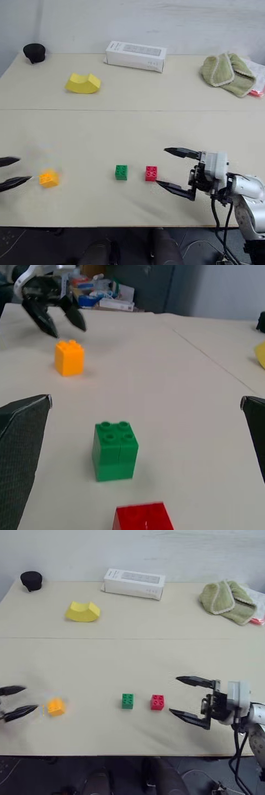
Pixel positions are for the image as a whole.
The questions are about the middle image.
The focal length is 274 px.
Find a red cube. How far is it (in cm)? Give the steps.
Pixel: (143, 529)
Opposite edges: (112, 525), (172, 525)
Size in pixels = 172 - 112 = 60 px
Real size ≈ 3.5 cm
Distance from the camera = focal length · real size / size in pixels = 274 · 3.5 / 60 = 16.0 cm
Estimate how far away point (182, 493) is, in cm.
22.4
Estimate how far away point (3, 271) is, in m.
0.432
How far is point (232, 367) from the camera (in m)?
0.505
